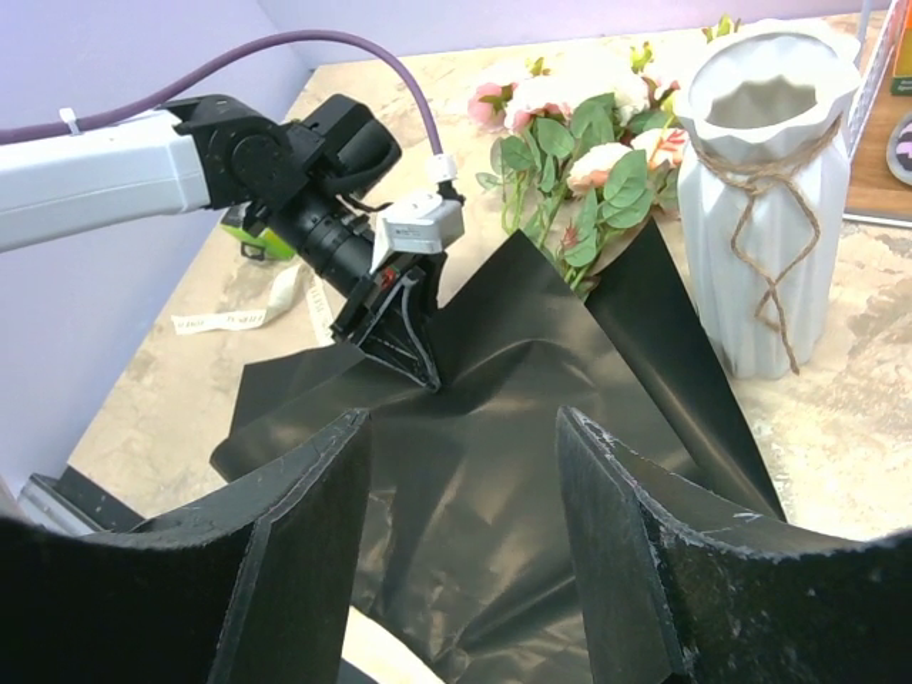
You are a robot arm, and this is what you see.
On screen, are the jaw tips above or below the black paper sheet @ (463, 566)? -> above
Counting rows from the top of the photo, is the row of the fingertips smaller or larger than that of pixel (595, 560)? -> smaller
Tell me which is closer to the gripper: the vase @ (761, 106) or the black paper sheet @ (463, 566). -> vase
